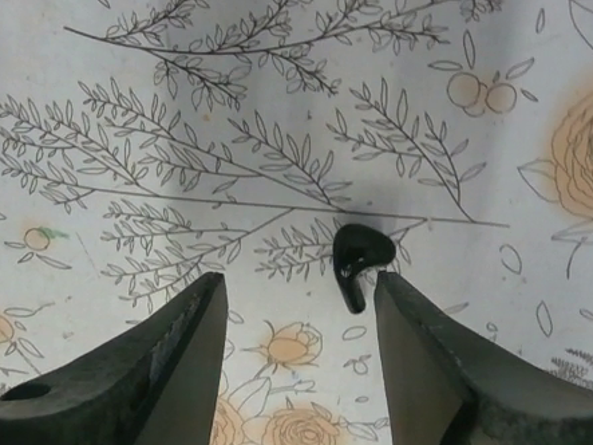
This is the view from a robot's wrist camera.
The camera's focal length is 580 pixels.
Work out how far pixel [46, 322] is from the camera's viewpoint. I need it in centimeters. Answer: Depth: 20.2 cm.
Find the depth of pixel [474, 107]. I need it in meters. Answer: Its depth is about 0.159 m.
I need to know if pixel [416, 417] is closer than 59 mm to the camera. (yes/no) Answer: No
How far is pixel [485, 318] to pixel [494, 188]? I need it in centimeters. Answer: I'd say 4.4 cm.
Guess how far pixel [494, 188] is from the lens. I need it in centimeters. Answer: I'd say 16.8 cm.
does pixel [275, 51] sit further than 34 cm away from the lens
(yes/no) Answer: No
